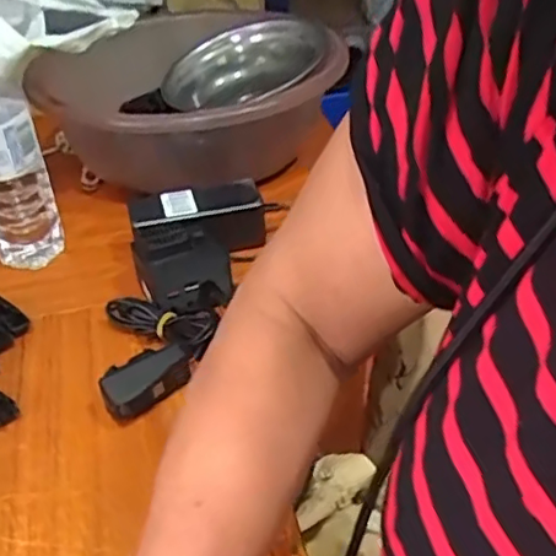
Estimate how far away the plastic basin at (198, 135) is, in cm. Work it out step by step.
Edge pixels: (24, 90), (348, 57)
Physical size ≈ 39.9 cm
Size in pixels = √((348 - 24)² + (90 - 57)²) = 326 px
Focal length ≈ 690 px
Distance = focal length · physical size / size in pixels = 690 · 39.9 / 326 = 84.5 cm
